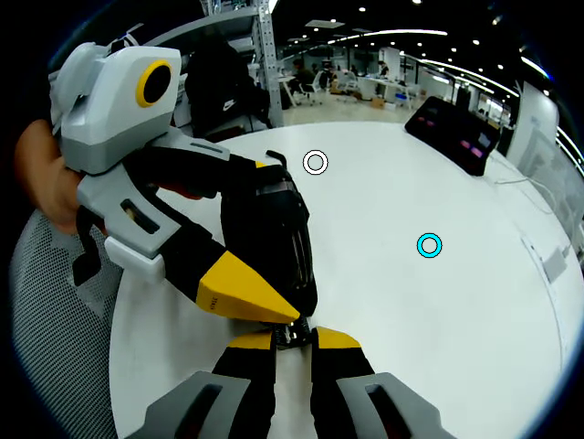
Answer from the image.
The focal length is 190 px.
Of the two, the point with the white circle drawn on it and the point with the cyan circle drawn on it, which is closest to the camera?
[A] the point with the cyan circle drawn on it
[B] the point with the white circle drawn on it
A
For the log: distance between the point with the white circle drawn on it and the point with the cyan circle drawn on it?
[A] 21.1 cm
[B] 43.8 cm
A
